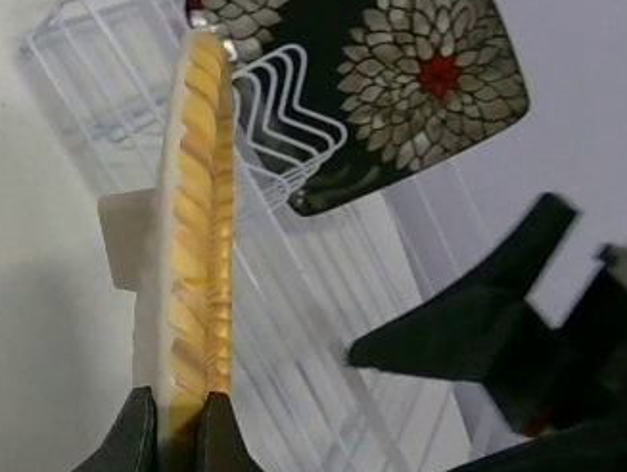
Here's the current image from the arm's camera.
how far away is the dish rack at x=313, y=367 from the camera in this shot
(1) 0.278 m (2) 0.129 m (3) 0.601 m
3
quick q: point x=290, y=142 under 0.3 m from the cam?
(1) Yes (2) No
2
